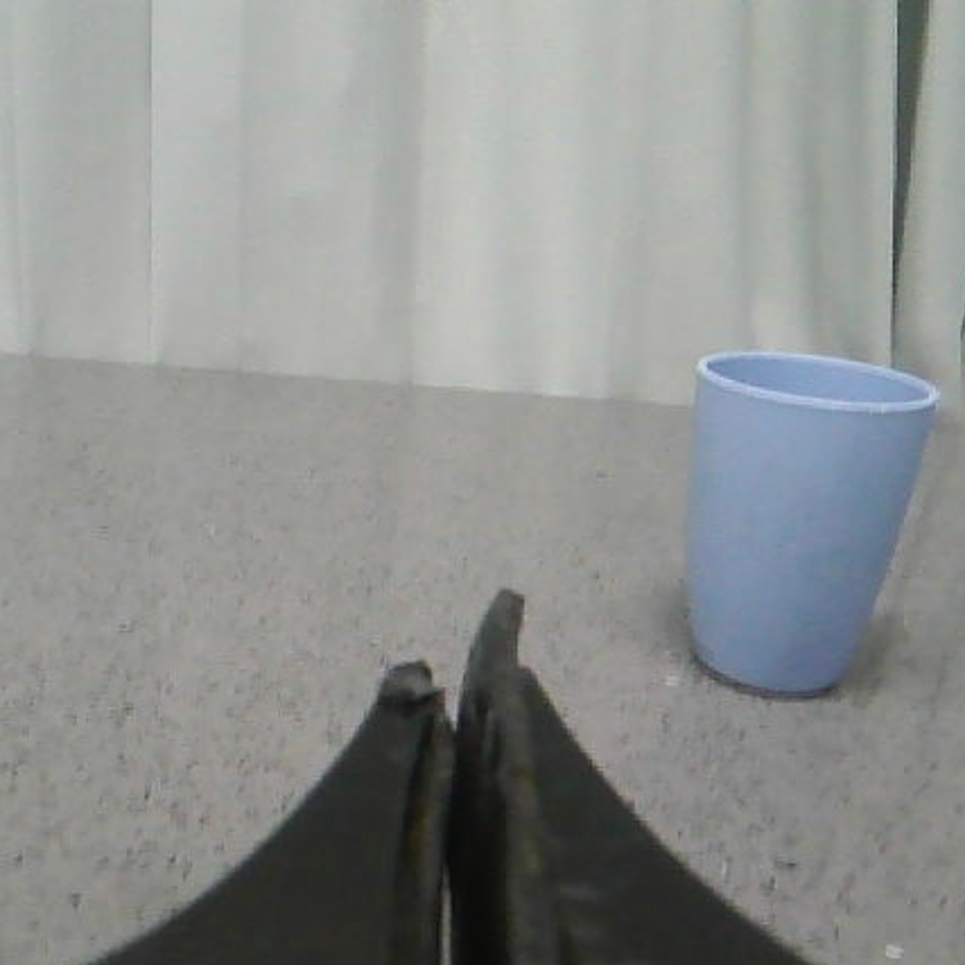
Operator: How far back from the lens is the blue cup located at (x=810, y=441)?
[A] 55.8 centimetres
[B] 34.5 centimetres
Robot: B
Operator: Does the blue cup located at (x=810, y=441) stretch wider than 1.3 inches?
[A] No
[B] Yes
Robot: B
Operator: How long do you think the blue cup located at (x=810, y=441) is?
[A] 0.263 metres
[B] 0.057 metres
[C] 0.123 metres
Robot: C
